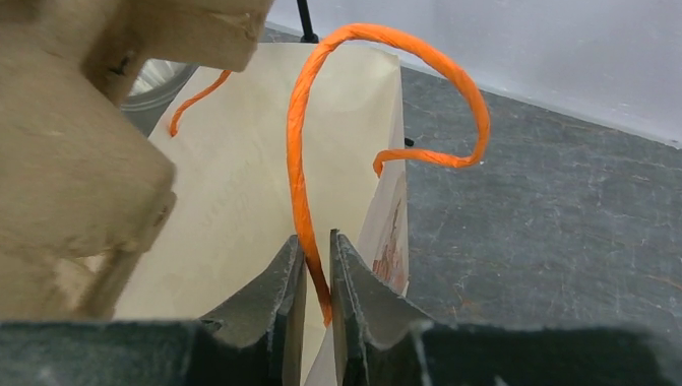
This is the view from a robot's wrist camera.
What's the distance from my viewpoint to the surface at (430, 37)?

641 mm.

How far does the camera sit from the surface at (31, 34)?

82 mm.

How far into the scene is the surface at (35, 174), counting from the camera?

77 mm.

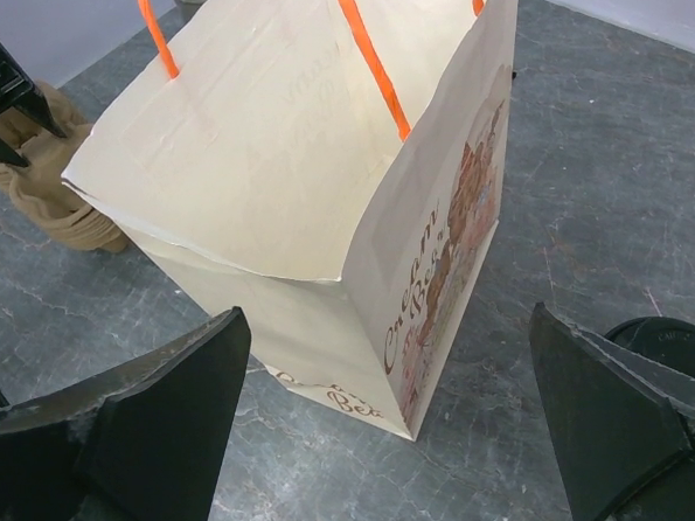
What's the distance from my viewpoint to the surface at (439, 332)?

361 mm.

How far does the camera sit from the surface at (313, 234)?

383 mm.

How far into the scene is the surface at (216, 409), counting from the camera?

126 mm.

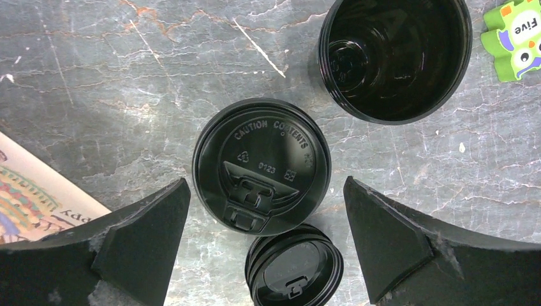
What's the distance from my viewpoint to the surface at (487, 161)?

293 mm.

How far does the camera sit from the surface at (147, 162)?

263 mm.

How far into the scene is the surface at (425, 180), counting from the camera?

291 mm.

